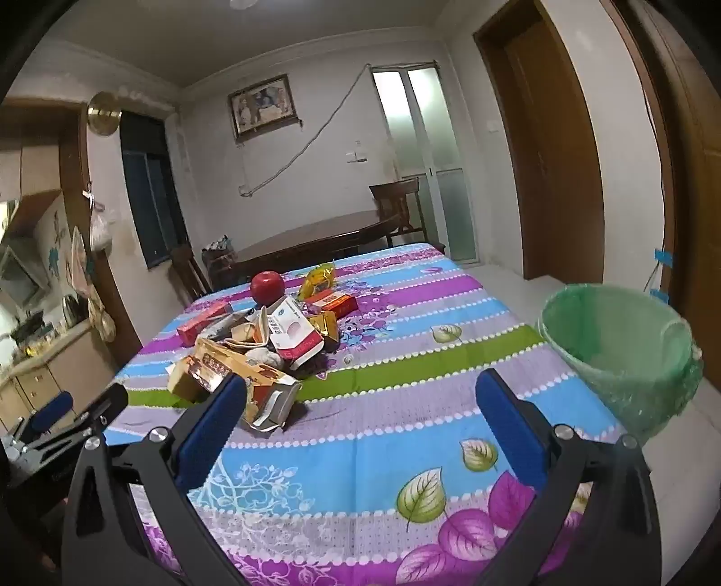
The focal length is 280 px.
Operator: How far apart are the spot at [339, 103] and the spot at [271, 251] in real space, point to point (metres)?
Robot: 1.661 metres
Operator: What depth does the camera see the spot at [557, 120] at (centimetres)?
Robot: 120.3 centimetres
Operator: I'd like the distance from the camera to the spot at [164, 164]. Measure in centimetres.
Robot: 190.0 centimetres
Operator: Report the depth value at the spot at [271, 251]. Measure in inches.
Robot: 54.6 inches
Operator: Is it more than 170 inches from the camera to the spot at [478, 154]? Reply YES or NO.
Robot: NO
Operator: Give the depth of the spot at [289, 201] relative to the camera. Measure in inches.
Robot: 92.3 inches
